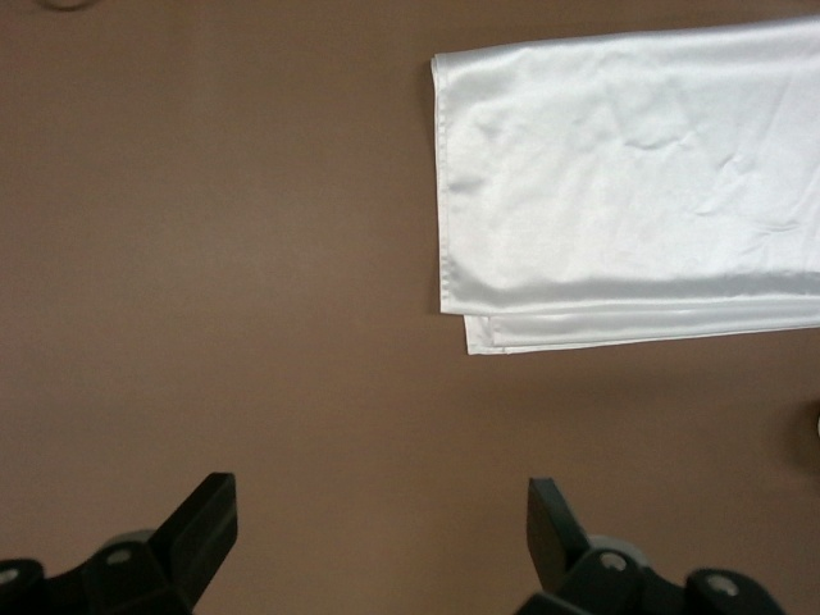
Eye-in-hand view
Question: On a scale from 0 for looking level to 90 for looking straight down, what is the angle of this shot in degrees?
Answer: 86

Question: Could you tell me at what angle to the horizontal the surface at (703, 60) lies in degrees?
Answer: 6

